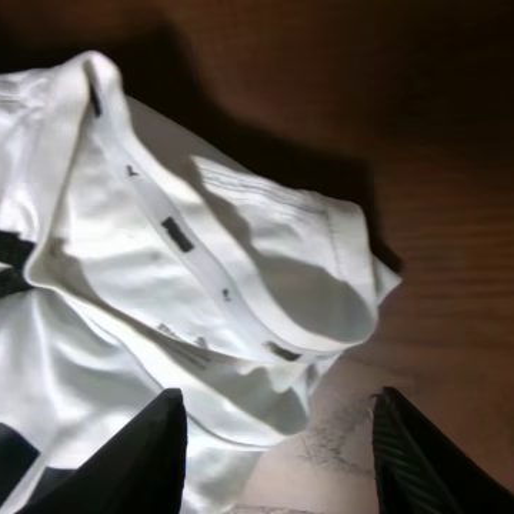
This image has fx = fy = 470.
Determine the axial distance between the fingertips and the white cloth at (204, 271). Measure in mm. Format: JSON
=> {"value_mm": 81}
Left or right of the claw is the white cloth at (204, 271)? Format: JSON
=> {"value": "left"}
